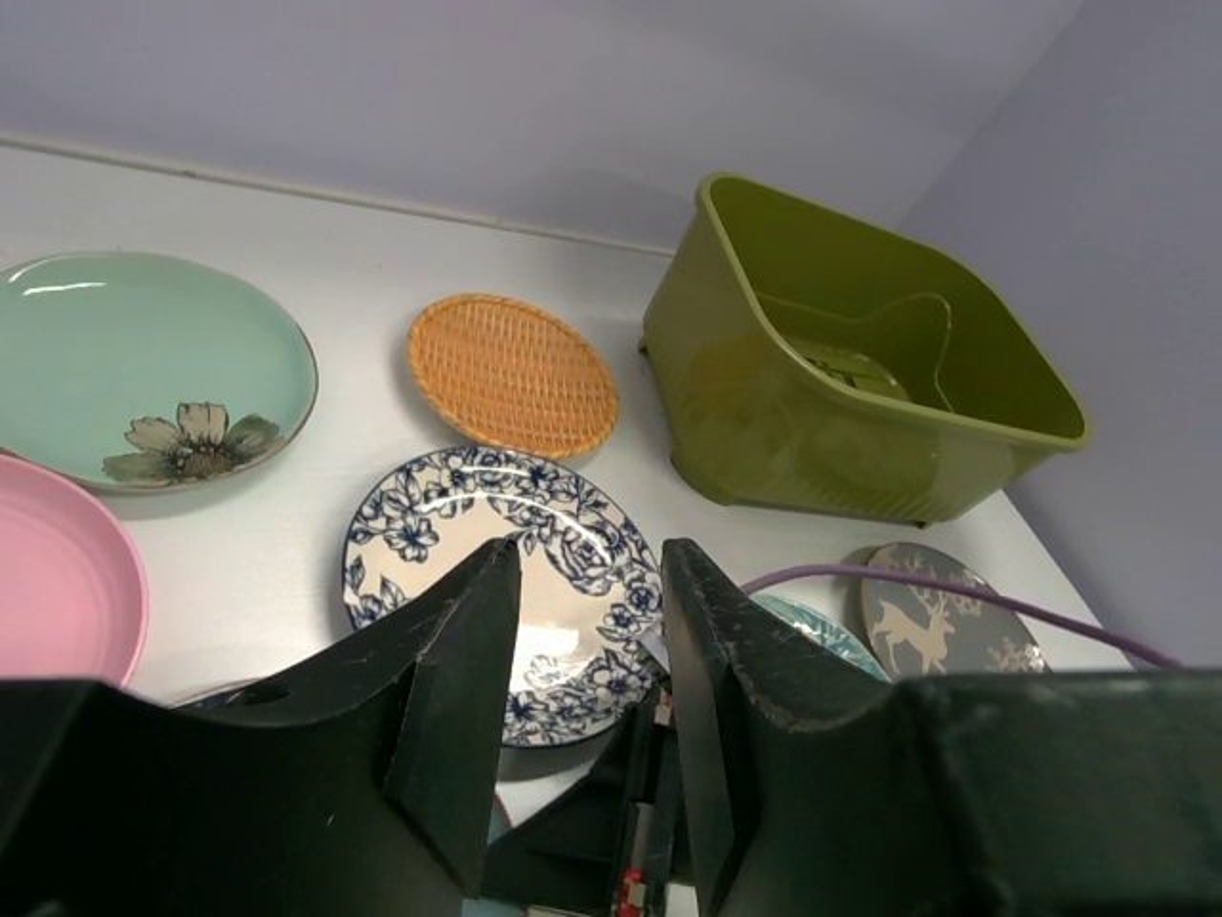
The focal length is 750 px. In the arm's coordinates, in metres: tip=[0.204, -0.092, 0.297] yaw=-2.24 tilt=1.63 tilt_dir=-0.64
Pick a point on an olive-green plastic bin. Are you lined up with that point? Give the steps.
Olive-green plastic bin: at (913, 409)
Where the gripper would land, going straight down: (341, 888)
Gap right in the image: about 0.290 m
Gap up in the image: about 0.292 m
Image right, in the arm's axes = (cos(yaw), sin(yaw)) = (cos(-2.24), sin(-2.24)) = (-0.620, -0.784)
Image up, in the arm's axes = (-sin(yaw), cos(yaw)) = (0.784, -0.620)
Move = gap right * image right + gap up * image up = 0.290 * (-0.620, -0.784) + 0.292 * (0.784, -0.620) = (0.049, -0.408) m
New position = tip + move = (0.204, -0.092) + (0.049, -0.408) = (0.253, -0.500) m
Distance to move = sqrt(0.049^2 + (-0.408)^2) = 0.411 m
Lined up (within 0.02 m)? 0.411 >= 0.02, so no
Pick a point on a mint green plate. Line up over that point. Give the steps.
Mint green plate: at (155, 373)
Where the gripper would land, going straight down: (341, 888)
Gap right in the image: about -0.179 m
Gap up in the image: about 0.265 m
Image right, in the arm's axes = (cos(yaw), sin(yaw)) = (cos(-2.24), sin(-2.24)) = (-0.620, -0.784)
Image up, in the arm's axes = (-sin(yaw), cos(yaw)) = (0.784, -0.620)
Move = gap right * image right + gap up * image up = -0.179 * (-0.620, -0.784) + 0.265 * (0.784, -0.620) = (0.319, -0.024) m
New position = tip + move = (0.204, -0.092) + (0.319, -0.024) = (0.523, -0.116) m
Distance to move = sqrt(0.319^2 + (-0.024)^2) = 0.320 m
Lined up already (within 0.02 m)? 0.320 >= 0.02, so no
